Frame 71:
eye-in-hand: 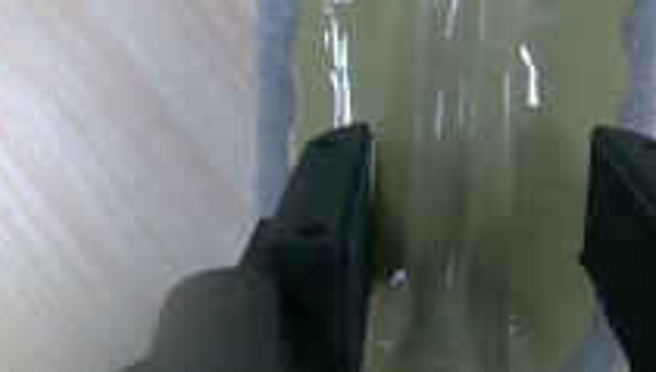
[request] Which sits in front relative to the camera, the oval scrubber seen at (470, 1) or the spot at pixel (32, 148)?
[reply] oval scrubber seen at (470, 1)
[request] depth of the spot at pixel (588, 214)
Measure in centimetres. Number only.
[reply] 9.8
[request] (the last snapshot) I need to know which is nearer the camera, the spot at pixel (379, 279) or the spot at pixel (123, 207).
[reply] spot at pixel (379, 279)
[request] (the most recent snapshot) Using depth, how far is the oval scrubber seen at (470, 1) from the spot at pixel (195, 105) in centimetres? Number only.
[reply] 8.8
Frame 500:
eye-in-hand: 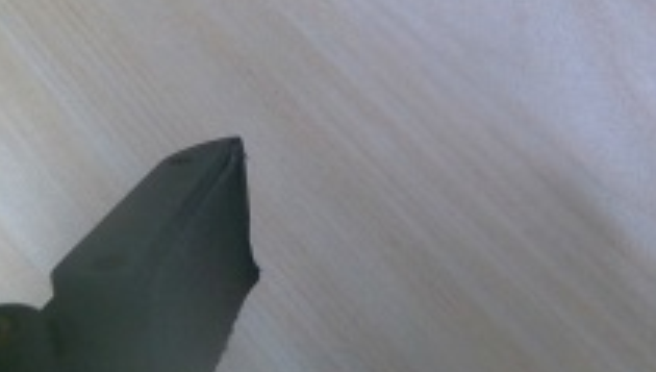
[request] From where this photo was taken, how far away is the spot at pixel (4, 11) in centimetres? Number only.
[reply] 18.8
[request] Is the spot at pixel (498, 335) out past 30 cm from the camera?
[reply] No.
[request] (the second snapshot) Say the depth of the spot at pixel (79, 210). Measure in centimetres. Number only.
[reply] 18.7
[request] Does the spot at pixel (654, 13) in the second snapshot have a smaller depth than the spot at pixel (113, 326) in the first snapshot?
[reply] Yes.
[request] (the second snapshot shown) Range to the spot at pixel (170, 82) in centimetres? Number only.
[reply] 17.9
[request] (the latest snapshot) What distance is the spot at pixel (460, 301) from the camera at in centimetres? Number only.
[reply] 16.6
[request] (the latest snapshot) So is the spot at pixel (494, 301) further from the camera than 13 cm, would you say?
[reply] Yes.
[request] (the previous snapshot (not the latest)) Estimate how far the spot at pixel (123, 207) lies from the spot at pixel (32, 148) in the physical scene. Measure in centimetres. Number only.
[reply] 2.7
